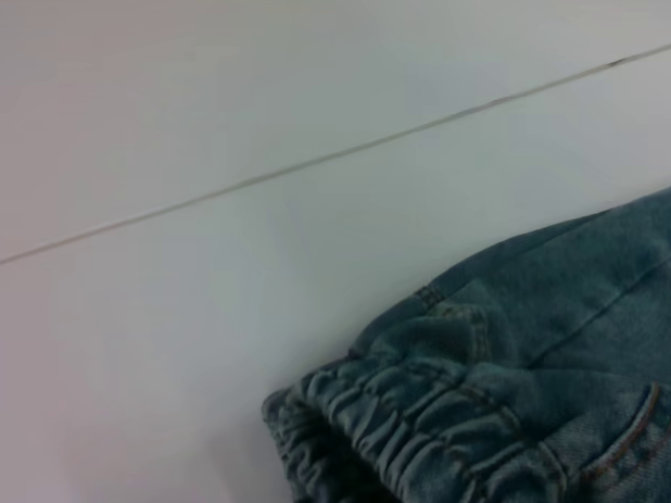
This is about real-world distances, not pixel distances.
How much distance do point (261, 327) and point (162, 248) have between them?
6.6 centimetres

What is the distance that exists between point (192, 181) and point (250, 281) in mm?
73

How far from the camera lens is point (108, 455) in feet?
0.803

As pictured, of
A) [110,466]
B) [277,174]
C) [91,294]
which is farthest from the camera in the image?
[277,174]

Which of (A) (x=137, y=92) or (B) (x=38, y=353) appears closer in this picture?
(B) (x=38, y=353)

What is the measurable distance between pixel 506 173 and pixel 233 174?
0.150m

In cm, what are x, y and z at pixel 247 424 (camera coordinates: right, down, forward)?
(-3.4, 6.7, 25.8)

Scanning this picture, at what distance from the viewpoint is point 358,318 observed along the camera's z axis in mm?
295

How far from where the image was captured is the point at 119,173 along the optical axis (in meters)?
0.345

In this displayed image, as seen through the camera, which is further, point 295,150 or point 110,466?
point 295,150

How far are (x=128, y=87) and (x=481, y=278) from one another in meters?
0.239

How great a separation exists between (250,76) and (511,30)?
195 millimetres

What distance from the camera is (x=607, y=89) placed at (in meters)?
0.435

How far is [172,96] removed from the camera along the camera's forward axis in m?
0.394

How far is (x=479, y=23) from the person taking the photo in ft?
1.576

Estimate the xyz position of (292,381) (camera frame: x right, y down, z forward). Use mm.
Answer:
(-18, 54, 271)

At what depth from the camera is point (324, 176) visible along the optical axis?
0.358 m

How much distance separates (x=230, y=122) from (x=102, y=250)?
11.4cm

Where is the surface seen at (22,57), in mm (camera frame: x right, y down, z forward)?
(-193, -120, 409)

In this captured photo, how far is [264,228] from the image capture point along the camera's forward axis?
328 millimetres

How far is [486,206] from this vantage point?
350 mm

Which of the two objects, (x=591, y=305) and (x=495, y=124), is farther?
(x=495, y=124)

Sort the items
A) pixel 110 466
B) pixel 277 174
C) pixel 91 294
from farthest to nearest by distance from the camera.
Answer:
pixel 277 174 > pixel 91 294 > pixel 110 466
